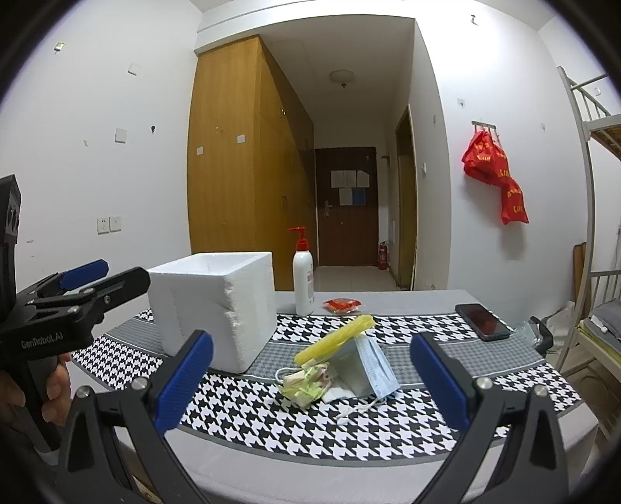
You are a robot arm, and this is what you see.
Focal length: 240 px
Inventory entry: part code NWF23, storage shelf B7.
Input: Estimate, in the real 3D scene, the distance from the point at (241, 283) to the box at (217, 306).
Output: Around 49 mm.
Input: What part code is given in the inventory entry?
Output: NWF23
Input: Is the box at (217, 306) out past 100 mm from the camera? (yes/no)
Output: Yes.
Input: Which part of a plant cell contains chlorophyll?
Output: The chloroplasts
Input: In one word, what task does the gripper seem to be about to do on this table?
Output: Cleaning
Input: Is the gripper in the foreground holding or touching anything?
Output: No, its jaws are open and do not appear to be holding anything.
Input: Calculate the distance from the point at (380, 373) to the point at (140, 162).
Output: Close to 1625 mm.
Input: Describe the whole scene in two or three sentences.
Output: A table with a black and white houndstooth-patterned cloth stands in a white-walled room, holding a white box, a white bottle with a red pump, a dark phone-like object and a small pile of items including a blue face mask. Behind it are a tall wooden cabinet and a brown door at the end of a short hallway. Red bags hang on the wall to the right, near a metal bunk bed.
